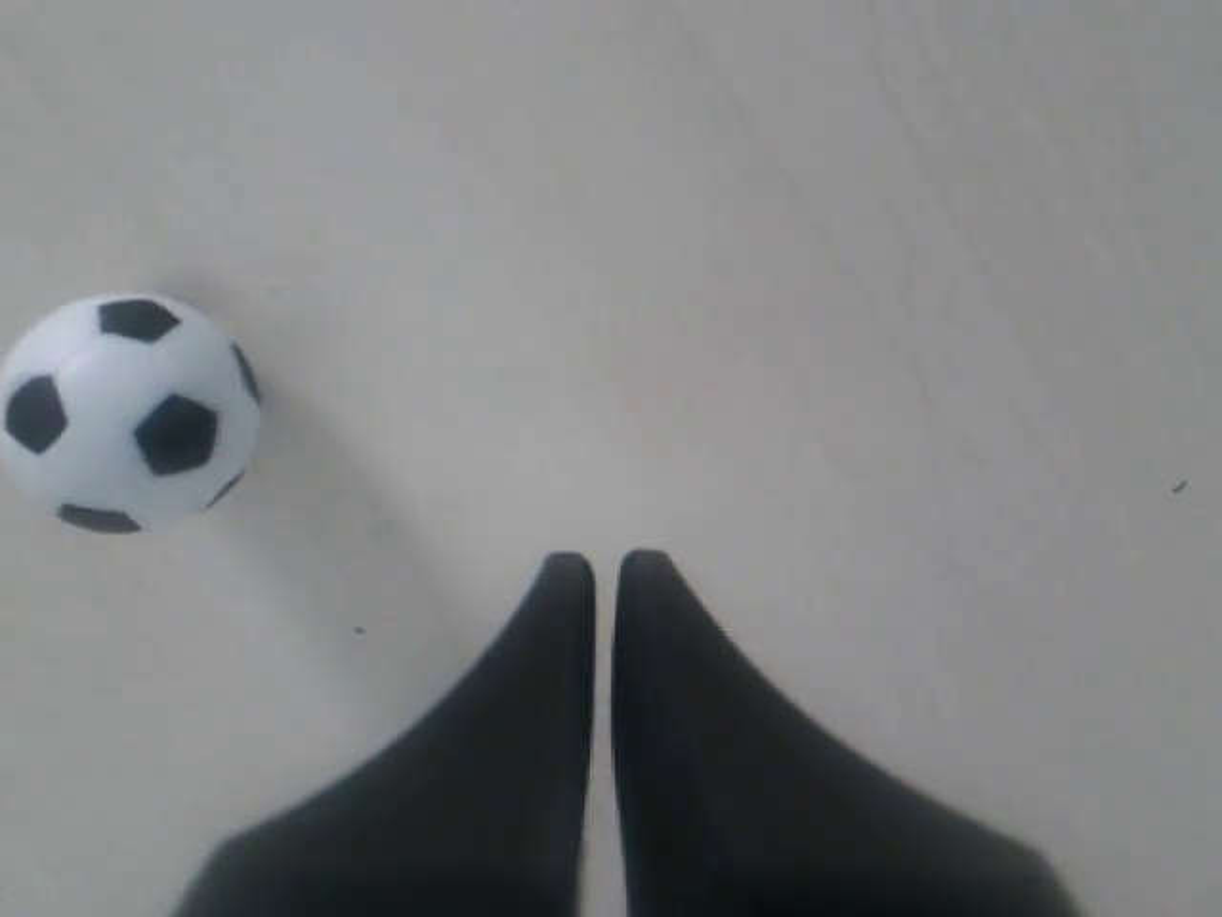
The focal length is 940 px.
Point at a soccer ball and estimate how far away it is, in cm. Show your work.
Pixel: (134, 415)
Edges: (130, 297), (130, 532)
Size in pixels = 532 - 297 = 235 px
Physical size ~ 3.3 cm
Depth = focal length * physical size / size in pixels = 940 * 3.3 / 235 = 13.2 cm
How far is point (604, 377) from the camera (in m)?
0.148
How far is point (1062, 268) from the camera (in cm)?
13.2
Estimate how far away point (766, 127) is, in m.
0.129
